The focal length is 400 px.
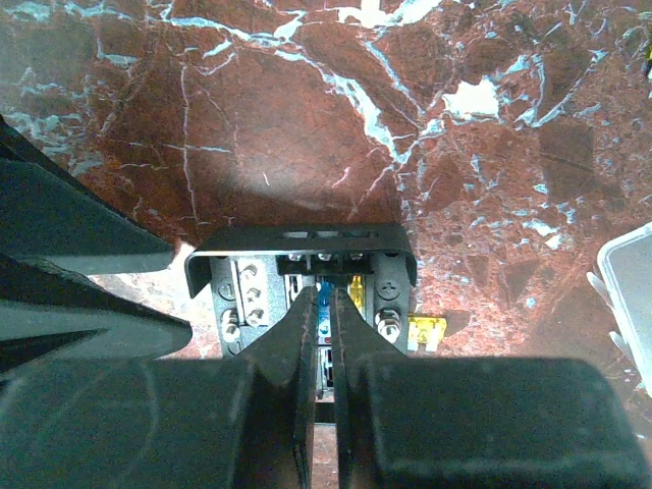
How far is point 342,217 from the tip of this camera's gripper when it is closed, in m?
0.042

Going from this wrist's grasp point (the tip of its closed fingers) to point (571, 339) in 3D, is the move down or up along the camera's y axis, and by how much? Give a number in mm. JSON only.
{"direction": "down", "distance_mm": 25}

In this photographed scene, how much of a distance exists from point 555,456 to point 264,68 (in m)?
0.157

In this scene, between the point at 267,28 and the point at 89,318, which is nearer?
the point at 89,318

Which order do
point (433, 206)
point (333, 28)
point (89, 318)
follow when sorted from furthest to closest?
1. point (433, 206)
2. point (333, 28)
3. point (89, 318)

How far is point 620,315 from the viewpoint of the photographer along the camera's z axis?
15.8cm

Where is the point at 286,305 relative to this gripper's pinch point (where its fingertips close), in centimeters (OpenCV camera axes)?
(-1.1, 0.5, 1.3)

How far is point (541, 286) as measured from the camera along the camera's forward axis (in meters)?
0.178

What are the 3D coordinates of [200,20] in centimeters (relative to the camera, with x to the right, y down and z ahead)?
(-4.9, -8.6, 15.0)

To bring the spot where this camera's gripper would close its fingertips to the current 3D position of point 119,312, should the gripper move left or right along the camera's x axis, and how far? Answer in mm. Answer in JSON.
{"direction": "left", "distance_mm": 62}

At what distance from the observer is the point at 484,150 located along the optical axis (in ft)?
0.521

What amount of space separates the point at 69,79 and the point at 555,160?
0.653 ft

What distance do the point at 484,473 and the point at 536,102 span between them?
15.7 centimetres

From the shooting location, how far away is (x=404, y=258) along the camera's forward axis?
153 millimetres

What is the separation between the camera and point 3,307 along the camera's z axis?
3.75 inches

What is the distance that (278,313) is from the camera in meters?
0.163

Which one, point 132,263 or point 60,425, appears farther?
point 132,263

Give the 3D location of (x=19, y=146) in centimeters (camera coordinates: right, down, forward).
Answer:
(-10.4, -3.4, 13.4)

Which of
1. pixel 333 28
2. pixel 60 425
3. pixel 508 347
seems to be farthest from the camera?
pixel 508 347

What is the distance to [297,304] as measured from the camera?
0.401 feet

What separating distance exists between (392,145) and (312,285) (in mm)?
65

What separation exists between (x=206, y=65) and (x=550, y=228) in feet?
0.511

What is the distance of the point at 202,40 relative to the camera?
0.152 m

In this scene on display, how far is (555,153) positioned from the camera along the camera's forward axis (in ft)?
0.515

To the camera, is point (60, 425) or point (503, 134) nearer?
point (60, 425)

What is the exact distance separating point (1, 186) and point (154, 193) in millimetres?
55

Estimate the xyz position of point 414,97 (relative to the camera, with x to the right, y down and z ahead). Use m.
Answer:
(0.033, -0.058, 0.154)
